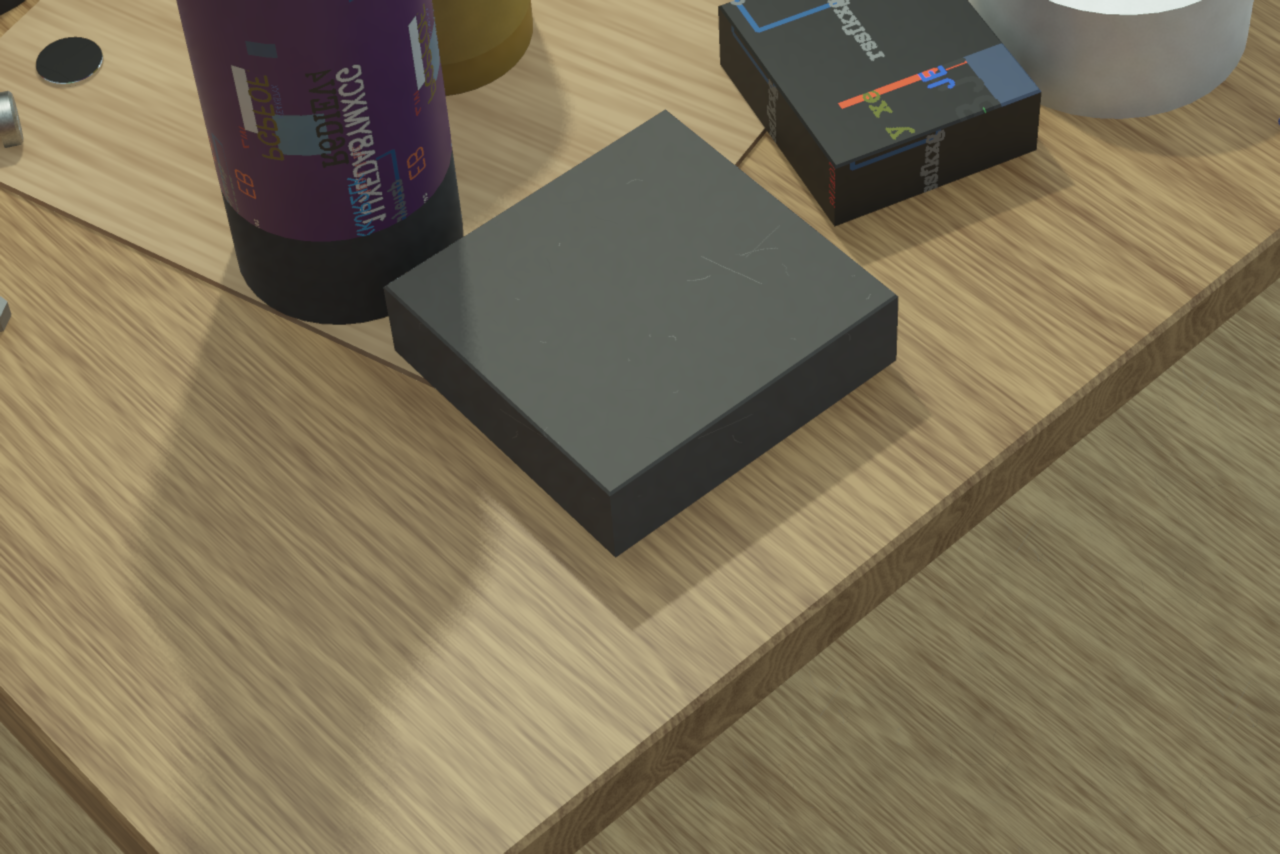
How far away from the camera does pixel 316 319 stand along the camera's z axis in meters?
0.925

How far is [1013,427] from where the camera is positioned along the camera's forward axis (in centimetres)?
88.9

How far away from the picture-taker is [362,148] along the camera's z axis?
2.844ft

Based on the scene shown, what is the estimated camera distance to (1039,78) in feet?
3.178

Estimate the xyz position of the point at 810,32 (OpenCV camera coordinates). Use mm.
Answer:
(57, -133, 959)

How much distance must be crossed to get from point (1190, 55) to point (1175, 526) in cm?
95.7

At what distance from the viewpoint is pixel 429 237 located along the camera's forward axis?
0.915m

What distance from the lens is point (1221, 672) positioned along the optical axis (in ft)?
5.918

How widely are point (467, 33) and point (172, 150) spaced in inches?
4.31

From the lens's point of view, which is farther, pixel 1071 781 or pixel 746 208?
pixel 1071 781

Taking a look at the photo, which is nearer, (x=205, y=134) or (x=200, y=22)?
(x=200, y=22)

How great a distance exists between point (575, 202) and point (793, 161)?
87 millimetres

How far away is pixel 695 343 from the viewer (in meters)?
0.871

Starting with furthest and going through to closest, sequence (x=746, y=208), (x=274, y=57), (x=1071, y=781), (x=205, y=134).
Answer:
(x=1071, y=781), (x=205, y=134), (x=746, y=208), (x=274, y=57)

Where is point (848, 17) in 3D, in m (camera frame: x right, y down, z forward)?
(0.070, -0.138, 0.963)

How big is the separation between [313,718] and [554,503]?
4.07 inches

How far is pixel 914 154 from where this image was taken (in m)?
0.932
